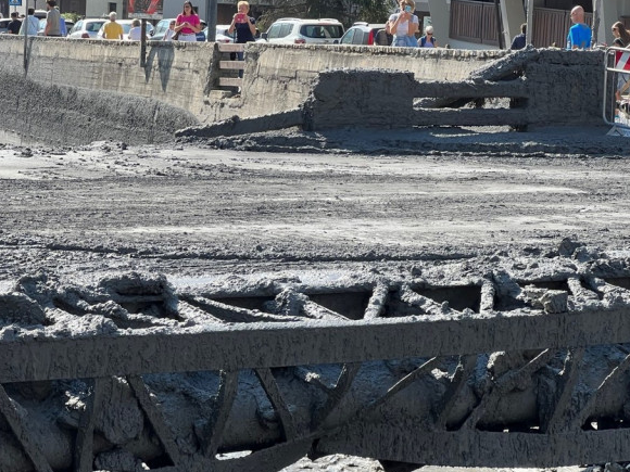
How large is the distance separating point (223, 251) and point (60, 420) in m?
2.88

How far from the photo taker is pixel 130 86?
27.7m

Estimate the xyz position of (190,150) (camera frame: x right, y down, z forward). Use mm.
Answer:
(-1390, -959, 15349)

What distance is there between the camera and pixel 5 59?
3562 centimetres

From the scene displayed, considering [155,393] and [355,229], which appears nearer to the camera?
[155,393]

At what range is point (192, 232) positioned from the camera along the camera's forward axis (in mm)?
9789

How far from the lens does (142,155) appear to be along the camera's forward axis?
47.7 feet

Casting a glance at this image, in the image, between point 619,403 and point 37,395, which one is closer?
point 37,395

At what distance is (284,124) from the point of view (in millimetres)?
16329

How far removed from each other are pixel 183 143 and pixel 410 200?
16.5 ft

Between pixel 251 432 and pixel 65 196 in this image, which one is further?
pixel 65 196

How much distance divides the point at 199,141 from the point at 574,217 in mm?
6313

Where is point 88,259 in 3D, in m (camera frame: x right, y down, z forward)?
(-1.42, 0.15, 8.59)

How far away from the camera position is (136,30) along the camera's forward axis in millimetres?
33004

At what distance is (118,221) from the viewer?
33.2ft

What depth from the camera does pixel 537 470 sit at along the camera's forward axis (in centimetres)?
1028

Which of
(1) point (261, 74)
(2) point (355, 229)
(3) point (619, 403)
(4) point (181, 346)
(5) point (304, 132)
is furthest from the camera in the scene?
(1) point (261, 74)

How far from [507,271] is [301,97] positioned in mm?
13145

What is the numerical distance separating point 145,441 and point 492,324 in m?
1.82

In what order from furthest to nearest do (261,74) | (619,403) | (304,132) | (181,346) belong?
1. (261,74)
2. (304,132)
3. (619,403)
4. (181,346)

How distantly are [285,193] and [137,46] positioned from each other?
1644 cm

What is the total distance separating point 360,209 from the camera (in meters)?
11.1

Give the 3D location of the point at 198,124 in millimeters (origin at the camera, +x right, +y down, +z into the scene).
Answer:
(-2054, -1968, 24174)
